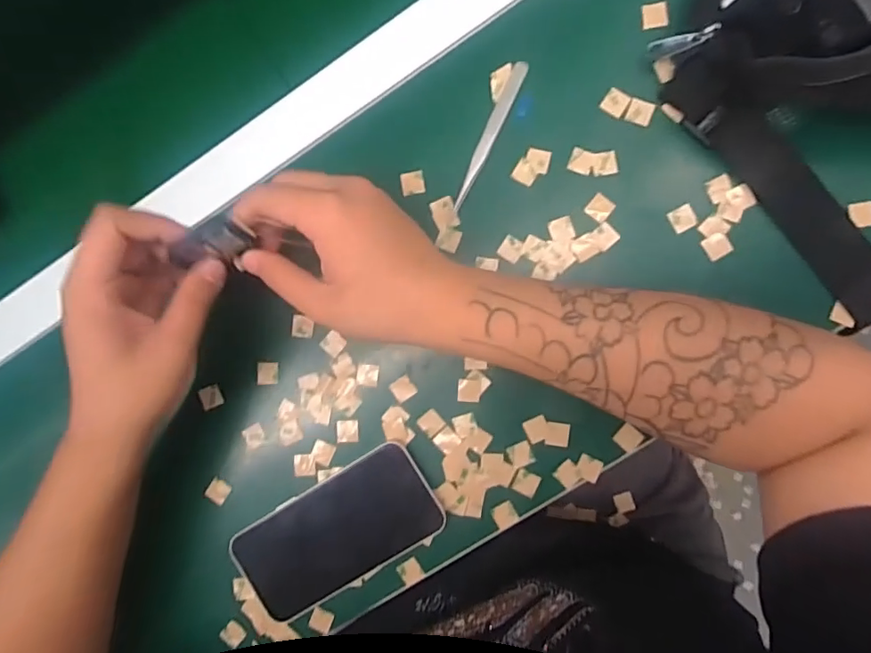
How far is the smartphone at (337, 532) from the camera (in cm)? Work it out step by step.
Edges: (251, 586), (426, 480)
True span parallel to the image plane ≈ 14.5 cm
Apparent span = √((426 − 251)² + (586 − 480)²) = 205 px
Focal length ≈ 530 px
Distance from the camera = focal length × true span / apparent span = 530 × 14.5 / 205 = 37.5 cm
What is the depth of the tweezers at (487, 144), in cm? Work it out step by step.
Edges: (524, 62), (454, 210)
True span parallel to the image plane ≈ 11.1 cm
Apparent span = √((524 − 454)² + (210 − 62)²) = 164 px
Distance from the camera = focal length × true span / apparent span = 530 × 11.1 / 164 = 35.9 cm
